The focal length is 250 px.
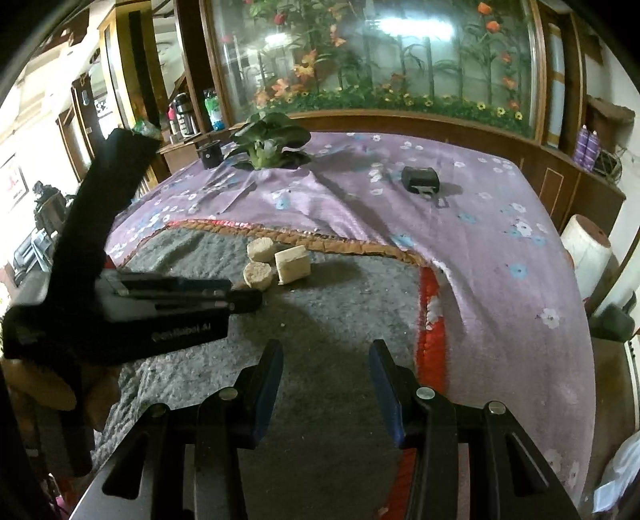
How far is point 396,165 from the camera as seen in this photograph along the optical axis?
385 mm

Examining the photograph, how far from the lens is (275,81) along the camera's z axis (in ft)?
3.399

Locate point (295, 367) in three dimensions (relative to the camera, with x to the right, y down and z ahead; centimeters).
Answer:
(-1.8, 5.6, 15.7)

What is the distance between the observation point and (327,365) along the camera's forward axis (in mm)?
156

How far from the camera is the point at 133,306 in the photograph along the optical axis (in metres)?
0.081

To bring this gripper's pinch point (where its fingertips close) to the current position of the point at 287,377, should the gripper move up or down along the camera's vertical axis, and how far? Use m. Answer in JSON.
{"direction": "down", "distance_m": 0.025}

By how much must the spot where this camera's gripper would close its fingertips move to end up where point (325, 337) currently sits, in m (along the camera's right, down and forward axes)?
(0.001, 0.001, 0.041)

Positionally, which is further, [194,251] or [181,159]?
[181,159]

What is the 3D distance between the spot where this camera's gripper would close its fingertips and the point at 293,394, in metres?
0.041

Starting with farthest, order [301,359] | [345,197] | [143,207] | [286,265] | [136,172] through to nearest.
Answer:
[143,207], [345,197], [286,265], [301,359], [136,172]

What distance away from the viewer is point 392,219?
0.881ft

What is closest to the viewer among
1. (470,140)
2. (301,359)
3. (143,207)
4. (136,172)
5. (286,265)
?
(136,172)

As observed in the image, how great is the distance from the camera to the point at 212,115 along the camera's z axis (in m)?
1.216

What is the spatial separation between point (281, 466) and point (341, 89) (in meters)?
1.463

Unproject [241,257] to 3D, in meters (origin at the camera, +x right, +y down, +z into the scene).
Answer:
(-0.084, -0.027, 0.243)

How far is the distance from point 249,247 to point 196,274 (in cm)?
6.8

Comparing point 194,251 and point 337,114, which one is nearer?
point 194,251

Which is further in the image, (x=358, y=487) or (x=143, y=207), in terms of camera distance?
(x=143, y=207)

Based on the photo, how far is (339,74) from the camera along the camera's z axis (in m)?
0.956

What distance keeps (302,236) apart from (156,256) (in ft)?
0.674

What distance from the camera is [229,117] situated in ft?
4.086

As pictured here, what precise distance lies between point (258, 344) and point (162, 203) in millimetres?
457

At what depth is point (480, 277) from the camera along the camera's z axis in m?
0.193

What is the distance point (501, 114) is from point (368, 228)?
49.72 inches

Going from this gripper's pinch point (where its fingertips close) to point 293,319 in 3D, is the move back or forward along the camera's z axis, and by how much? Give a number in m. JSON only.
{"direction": "forward", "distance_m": 0.055}

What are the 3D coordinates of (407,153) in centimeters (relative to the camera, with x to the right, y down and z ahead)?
(17.2, -26.7, 43.2)

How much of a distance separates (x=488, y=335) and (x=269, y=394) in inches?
6.20
